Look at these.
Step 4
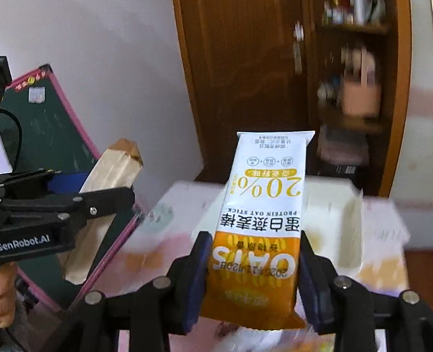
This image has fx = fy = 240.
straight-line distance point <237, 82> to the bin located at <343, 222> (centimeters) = 127.2
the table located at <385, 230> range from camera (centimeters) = 43.3
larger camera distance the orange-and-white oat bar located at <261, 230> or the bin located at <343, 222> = bin
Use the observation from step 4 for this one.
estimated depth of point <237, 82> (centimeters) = 150.9
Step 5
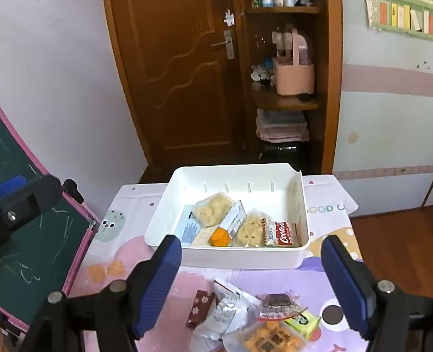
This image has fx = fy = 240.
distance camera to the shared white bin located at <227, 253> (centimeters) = 40.1
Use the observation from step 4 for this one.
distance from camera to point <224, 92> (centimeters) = 158.6
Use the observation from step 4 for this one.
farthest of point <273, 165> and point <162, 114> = point <162, 114>
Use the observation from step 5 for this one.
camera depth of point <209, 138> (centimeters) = 174.9
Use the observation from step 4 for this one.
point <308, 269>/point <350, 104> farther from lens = point <350, 104>
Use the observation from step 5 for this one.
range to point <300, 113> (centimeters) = 128.9
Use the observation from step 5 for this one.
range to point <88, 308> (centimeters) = 7.1
